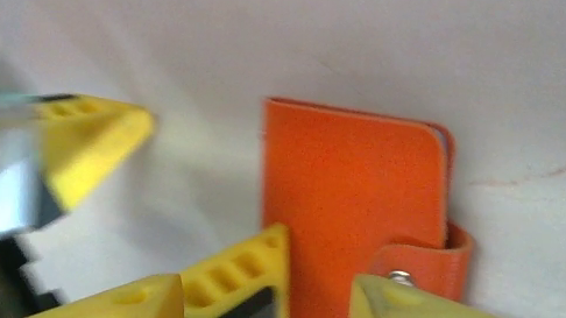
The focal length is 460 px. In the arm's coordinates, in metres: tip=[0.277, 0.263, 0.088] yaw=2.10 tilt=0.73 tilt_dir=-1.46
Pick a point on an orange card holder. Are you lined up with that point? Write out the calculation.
Orange card holder: pixel (356, 181)
Spot straight below the gripper: (397, 208)
Offset right in the image ≈ -0.014 m
Offset up in the image ≈ 0.007 m
Image right, in the arm's axes = (cos(yaw), sin(yaw)) = (cos(2.10), sin(2.10)) = (-0.505, 0.863)
Image up, in the arm's axes = (-sin(yaw), cos(yaw)) = (-0.863, -0.505)
Move = offset right × image right + offset up × image up = -0.014 × (-0.505, 0.863) + 0.007 × (-0.863, -0.505) = (0.001, -0.016) m
Target = tip + move = (0.277, 0.263) + (0.001, -0.016) = (0.278, 0.247) m
Length of the move = √(0.001² + (-0.016)²) = 0.016 m
Lined up (within 0.02 m)? 0.016 < 0.02, so yes
